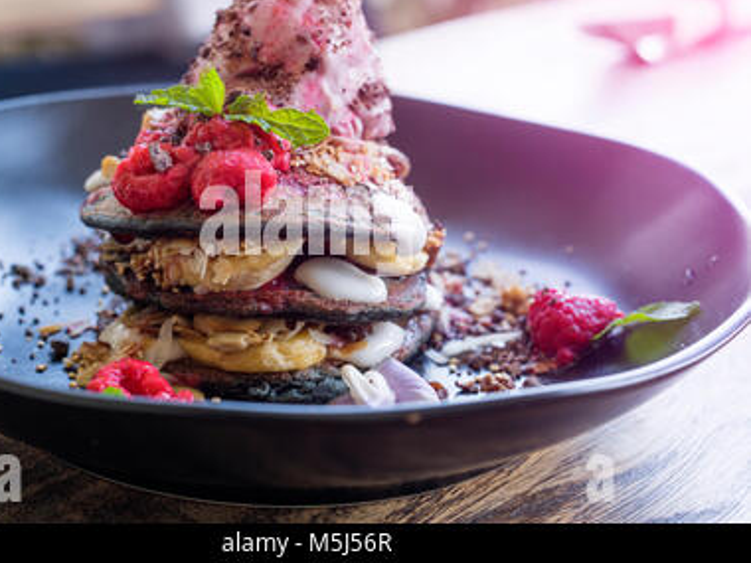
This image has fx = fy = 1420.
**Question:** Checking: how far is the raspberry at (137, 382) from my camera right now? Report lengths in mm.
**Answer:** 398 mm or so.

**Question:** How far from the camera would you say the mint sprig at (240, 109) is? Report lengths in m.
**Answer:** Roughly 0.418 m.

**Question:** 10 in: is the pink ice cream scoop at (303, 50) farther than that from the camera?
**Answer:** yes

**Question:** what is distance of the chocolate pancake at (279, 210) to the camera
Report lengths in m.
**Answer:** Its depth is about 0.412 m.

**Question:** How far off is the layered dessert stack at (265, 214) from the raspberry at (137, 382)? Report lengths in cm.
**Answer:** Around 6.1 cm.

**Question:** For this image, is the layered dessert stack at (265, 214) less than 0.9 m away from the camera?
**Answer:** yes

